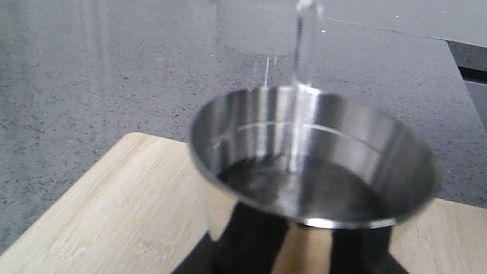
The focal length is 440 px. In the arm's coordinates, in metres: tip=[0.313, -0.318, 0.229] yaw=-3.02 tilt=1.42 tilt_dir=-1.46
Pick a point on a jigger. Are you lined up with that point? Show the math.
Jigger: pixel (295, 234)
Going straight down, the gripper lands at: (288, 252)
Gap right in the image ≈ -0.002 m
Gap up in the image ≈ -0.035 m, after correcting for the viewing angle (in raw pixels, the point is above the landing spot)
Image right, in the arm's axes = (cos(yaw), sin(yaw)) = (cos(-3.02), sin(-3.02)) = (-0.993, -0.121)
Image up, in the arm's axes = (-sin(yaw), cos(yaw)) = (0.121, -0.993)
Move = gap right × image right + gap up × image up = -0.002 × (-0.993, -0.121) + (-0.035) × (0.121, -0.993) = (-0.002, 0.035) m
Target = tip + move = (0.313, -0.318) + (-0.002, 0.035) = (0.311, -0.283) m
Distance to move = √((-0.002)² + 0.035²) = 0.035 m
Lined up (within 0.02 m)? 0.035 ≥ 0.02, so no
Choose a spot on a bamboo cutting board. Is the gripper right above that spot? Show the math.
Bamboo cutting board: pixel (119, 231)
Going straight down, the gripper lands at: (288, 252)
Gap right in the image ≈ -0.083 m
Gap up in the image ≈ 0.100 m
Image right, in the arm's axes = (cos(yaw), sin(yaw)) = (cos(-3.02), sin(-3.02)) = (-0.993, -0.121)
Image up, in the arm's axes = (-sin(yaw), cos(yaw)) = (0.121, -0.993)
Move = gap right × image right + gap up × image up = -0.083 × (-0.993, -0.121) + 0.100 × (0.121, -0.993) = (0.095, -0.089) m
Target = tip + move = (0.313, -0.318) + (0.095, -0.089) = (0.408, -0.407) m
Distance to move = √(0.095² + (-0.089)²) = 0.130 m
Lined up (within 0.02 m)? 0.130 ≥ 0.02, so no
